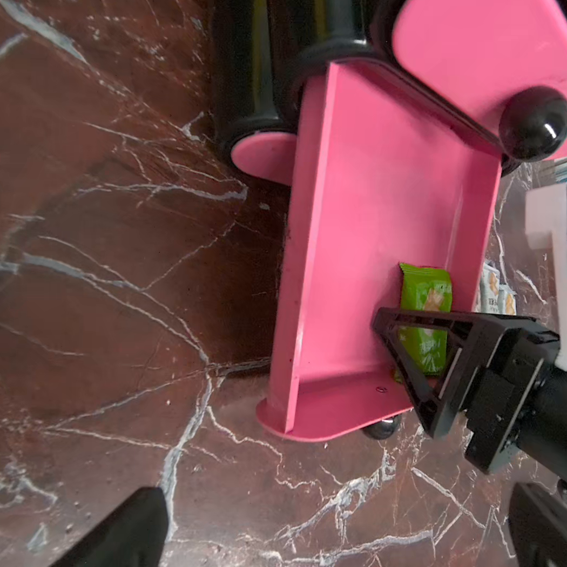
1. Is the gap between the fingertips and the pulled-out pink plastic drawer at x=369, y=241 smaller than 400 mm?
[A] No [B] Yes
[B]
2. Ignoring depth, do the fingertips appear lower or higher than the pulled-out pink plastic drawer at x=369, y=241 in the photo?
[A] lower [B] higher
[A]
